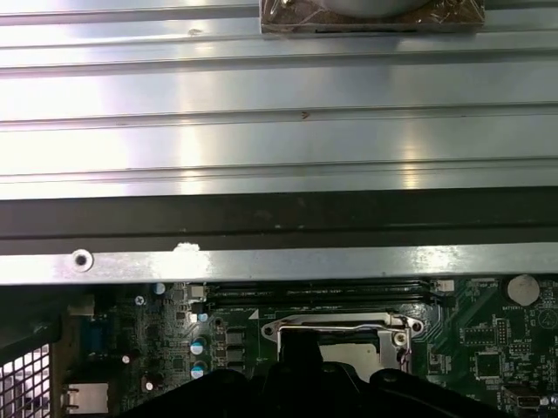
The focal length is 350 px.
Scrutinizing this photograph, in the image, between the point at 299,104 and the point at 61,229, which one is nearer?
the point at 61,229

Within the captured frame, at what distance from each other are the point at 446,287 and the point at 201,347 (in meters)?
0.151

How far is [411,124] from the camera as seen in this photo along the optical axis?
253 millimetres

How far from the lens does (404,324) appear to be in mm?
215

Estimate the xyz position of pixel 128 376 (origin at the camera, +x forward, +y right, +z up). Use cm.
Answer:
(21.7, -9.4, -10.4)

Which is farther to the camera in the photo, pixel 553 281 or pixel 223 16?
pixel 223 16

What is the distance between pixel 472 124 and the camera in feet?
0.827

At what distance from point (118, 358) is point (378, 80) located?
0.261 meters

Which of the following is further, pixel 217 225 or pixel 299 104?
pixel 299 104

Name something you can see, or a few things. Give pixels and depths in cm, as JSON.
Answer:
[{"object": "cover", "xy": [356, 355], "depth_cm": 21.1}]

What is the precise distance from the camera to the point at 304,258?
73mm

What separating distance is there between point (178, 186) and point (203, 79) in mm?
81

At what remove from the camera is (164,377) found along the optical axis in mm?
219

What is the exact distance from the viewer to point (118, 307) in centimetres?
22.1

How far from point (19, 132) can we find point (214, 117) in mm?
145

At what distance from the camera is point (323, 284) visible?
0.717 feet

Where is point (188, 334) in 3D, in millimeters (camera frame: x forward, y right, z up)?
(220, -56, -78)

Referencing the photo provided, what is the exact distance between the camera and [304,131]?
255 millimetres
